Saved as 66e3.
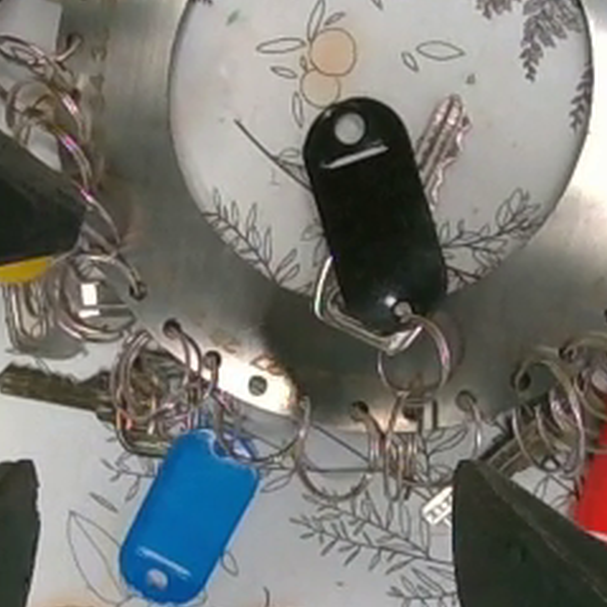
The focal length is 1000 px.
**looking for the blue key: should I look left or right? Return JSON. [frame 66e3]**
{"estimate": "left"}

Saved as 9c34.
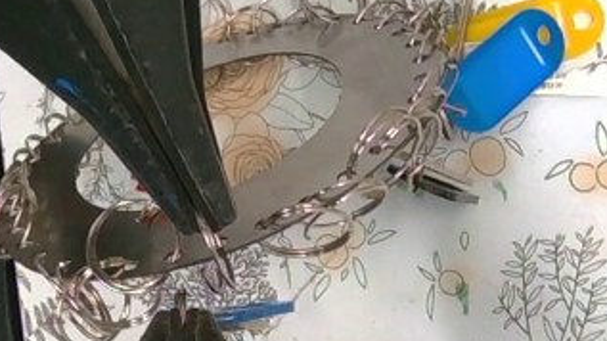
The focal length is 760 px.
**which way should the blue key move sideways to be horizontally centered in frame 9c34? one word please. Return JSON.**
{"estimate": "left"}

